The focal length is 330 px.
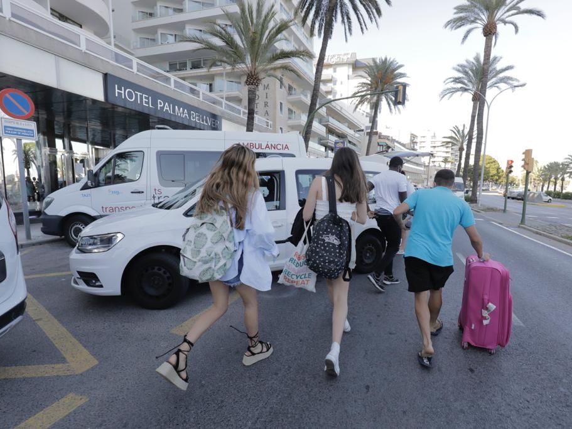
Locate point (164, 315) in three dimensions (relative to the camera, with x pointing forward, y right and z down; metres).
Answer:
(3.82, -1.40, 1.17)

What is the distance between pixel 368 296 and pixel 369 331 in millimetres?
1030

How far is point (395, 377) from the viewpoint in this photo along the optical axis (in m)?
2.66

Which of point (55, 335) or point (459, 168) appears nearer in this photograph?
point (55, 335)

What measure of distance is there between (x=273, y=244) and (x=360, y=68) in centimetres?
7407

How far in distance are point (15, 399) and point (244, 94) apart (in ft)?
99.7

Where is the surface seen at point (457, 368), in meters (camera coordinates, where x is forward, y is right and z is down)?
(2.79, 1.49, 1.33)

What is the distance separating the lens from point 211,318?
2.61 metres

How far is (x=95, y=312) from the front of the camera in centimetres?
392

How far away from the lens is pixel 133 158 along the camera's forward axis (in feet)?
24.3

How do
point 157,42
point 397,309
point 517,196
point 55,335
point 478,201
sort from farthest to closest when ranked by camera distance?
point 517,196
point 157,42
point 478,201
point 397,309
point 55,335

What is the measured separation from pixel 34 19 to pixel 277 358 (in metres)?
12.2

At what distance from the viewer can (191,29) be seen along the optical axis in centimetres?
3007

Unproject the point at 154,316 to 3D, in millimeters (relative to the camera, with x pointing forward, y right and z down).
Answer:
(3793, -1498, 1171)

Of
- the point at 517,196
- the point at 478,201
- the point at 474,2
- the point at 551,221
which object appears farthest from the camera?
the point at 517,196

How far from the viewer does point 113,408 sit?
7.61ft

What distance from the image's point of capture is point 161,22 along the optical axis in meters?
31.2

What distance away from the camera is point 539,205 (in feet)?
102

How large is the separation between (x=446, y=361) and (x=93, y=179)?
7459 mm

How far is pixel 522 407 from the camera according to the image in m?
2.31

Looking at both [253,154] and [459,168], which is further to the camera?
[459,168]

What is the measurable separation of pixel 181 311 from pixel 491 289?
332cm

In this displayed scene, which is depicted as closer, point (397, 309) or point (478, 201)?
point (397, 309)
